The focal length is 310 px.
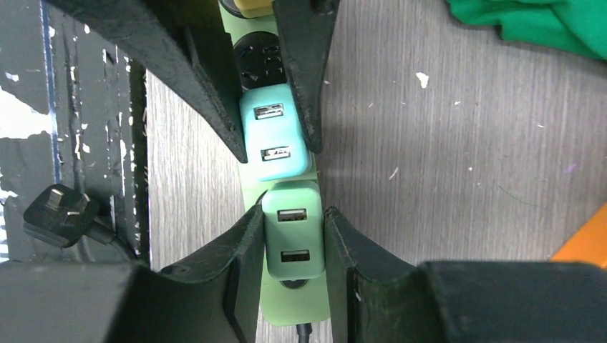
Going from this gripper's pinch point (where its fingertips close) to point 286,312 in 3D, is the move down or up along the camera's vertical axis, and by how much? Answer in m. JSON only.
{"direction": "down", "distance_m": 0.062}

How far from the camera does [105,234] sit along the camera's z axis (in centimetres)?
22.0

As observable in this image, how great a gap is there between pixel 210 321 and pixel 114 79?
0.218m

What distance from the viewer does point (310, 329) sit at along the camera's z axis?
19.5 cm

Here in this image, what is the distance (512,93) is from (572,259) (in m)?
0.112

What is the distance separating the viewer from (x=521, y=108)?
0.653ft

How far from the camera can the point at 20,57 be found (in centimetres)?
22.0

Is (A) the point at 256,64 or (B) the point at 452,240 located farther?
(B) the point at 452,240

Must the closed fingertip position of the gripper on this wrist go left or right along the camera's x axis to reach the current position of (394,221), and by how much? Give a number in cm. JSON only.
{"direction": "right", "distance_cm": 6.9}

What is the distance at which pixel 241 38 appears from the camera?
17.4 centimetres

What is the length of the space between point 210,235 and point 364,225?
0.365ft

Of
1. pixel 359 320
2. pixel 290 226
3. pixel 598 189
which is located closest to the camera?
pixel 359 320

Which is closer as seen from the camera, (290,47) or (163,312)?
(163,312)

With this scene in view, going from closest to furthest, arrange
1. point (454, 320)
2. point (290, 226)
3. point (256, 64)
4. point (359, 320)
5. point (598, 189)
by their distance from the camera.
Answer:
point (454, 320)
point (359, 320)
point (290, 226)
point (256, 64)
point (598, 189)

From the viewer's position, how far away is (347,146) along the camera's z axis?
0.211 metres

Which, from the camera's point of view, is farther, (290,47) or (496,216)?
(496,216)

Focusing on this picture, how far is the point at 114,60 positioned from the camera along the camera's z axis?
0.717ft

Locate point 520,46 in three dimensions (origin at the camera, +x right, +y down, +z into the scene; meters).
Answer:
(0.141, -0.082, 0.195)

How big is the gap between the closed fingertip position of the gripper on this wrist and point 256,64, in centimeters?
8.7

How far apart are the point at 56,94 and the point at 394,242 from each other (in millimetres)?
266

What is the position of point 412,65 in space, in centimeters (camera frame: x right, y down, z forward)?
(7.4, -7.2, 20.2)

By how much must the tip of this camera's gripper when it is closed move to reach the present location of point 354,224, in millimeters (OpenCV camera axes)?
(41, 17, 67)

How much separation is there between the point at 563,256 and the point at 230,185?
227 millimetres

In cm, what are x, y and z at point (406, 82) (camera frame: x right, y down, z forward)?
(7.0, -6.1, 20.3)

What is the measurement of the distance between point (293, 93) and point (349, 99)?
106mm

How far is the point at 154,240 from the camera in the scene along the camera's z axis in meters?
0.231

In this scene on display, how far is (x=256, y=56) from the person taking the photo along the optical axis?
0.573 feet
